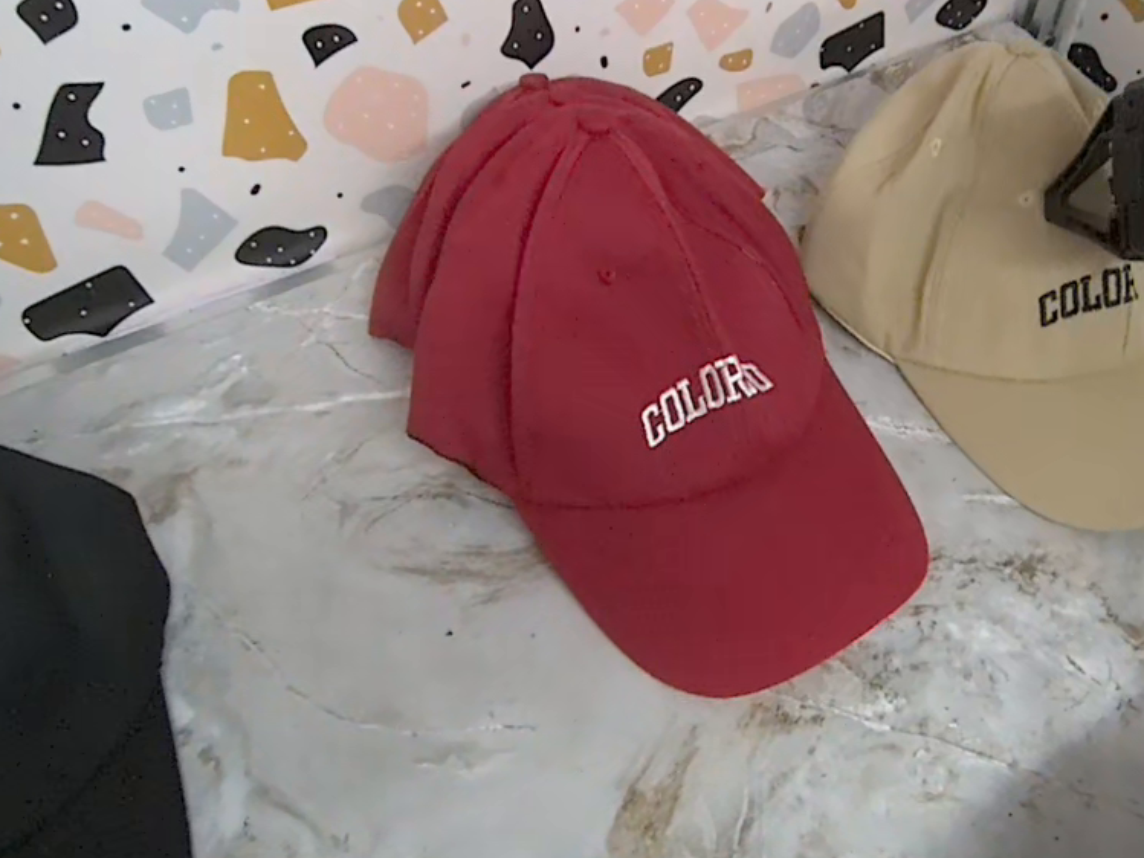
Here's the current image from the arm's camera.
Sweeping a sheet leftward across the whole view, which ends up covered last: the corner tan cap at (1062,356) or the red cap at (623,376)?
Answer: The red cap
Imagine looking back at the camera from the far side of the scene. Would the red cap at (623,376) be on your left or right compared to the corner tan cap at (1062,356)?
Answer: Right
